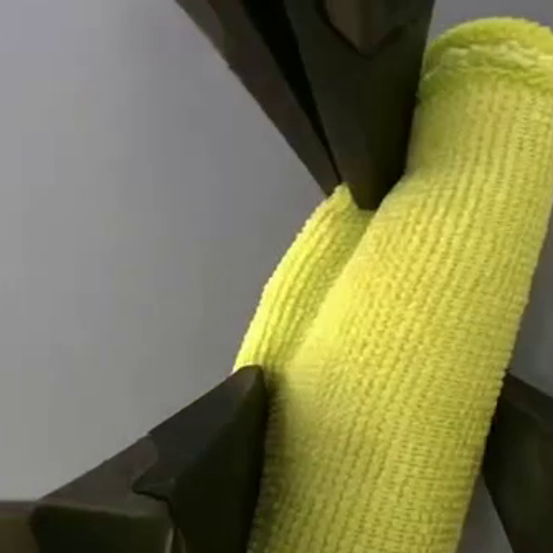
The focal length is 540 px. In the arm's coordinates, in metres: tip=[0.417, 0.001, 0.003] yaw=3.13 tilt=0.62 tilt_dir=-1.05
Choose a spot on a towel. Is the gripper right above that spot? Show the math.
Towel: pixel (420, 314)
Where the gripper would land: (366, 395)
Offset right in the image ≈ 0.015 m
Offset up in the image ≈ 0.013 m
Image right, in the arm's axes = (cos(yaw), sin(yaw)) = (cos(3.13), sin(3.13)) = (-1.000, 0.012)
Image up, in the arm's axes = (-sin(yaw), cos(yaw)) = (-0.012, -1.000)
Move = offset right × image right + offset up × image up = 0.015 × (-1.000, 0.012) + 0.013 × (-0.012, -1.000) = (-0.015, -0.013) m
Target = tip + move = (0.417, 0.001) + (-0.015, -0.013) = (0.402, -0.012) m
Length of the move = √((-0.015)² + (-0.013)²) = 0.01985 m
Lined up (within 0.02 m)? 0.01985 < 0.02, so yes
